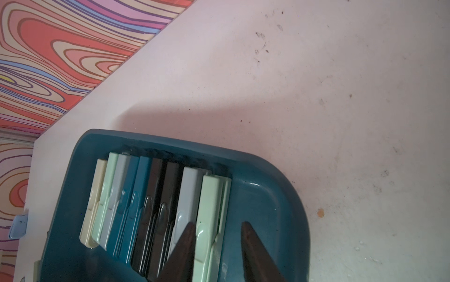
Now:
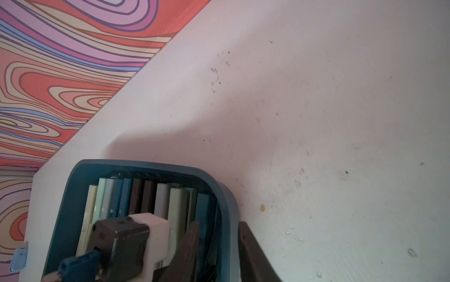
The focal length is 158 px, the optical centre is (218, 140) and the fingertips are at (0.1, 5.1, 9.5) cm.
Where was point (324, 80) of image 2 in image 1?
[432, 54]
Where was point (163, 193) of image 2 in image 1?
[191, 179]
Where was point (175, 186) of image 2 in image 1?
[205, 172]
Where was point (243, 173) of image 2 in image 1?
[295, 167]
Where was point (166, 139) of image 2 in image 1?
[191, 115]
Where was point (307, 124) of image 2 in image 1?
[399, 112]
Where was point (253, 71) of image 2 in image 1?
[318, 38]
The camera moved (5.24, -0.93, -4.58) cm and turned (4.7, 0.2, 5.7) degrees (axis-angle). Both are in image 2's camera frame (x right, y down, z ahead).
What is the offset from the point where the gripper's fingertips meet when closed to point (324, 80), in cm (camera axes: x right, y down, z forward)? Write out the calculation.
Same point in image 1: (432, 54)
Lens distortion: small
Without the rotation = (432, 54) rotated by (-4.7, -0.2, -5.7) degrees = (413, 51)
Shift in x = 413 - 324 = 89 px
Pixels from centre = 413 - 218 = 195 px
Depth = (focal length * move right - pixels from centre * move ahead) / shift = (158 * 5.24 - 195 * (-4.58)) / 89 = (827.92 - (-893.1)) / 89 = 1721.02 / 89 = 19.3 cm
Right of the camera: about 13.0 cm
Down from the camera: about -6.9 cm
From the fingertips = (right, down, depth) - fingertips = (13.0, -6.9, 19.3) - (0.1, 5.1, 9.5) = (12.9, -12.0, 9.8) cm
Between the fingers? no
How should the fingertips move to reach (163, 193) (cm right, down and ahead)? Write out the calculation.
Same point in image 1: (191, 179)
Lens distortion: small
Without the rotation = (191, 179) rotated by (-4.7, -0.2, -5.7) degrees = (195, 196)
Shift in x = 195 - 163 = 32 px
Pixels from centre = 195 - 218 = -23 px
Depth = (focal length * move right - pixels from centre * move ahead) / shift = (158 * 5.24 - (-23) * (-4.58)) / 32 = (827.92 - 105.34) / 32 = 722.58 / 32 = 22.6 cm
Right of the camera: about -7.9 cm
Down from the camera: about 6.9 cm
From the fingertips = (right, down, depth) - fingertips = (-7.9, 6.9, 22.6) - (0.1, 5.1, 9.5) = (-8.0, 1.8, 13.1) cm
Between the fingers? no
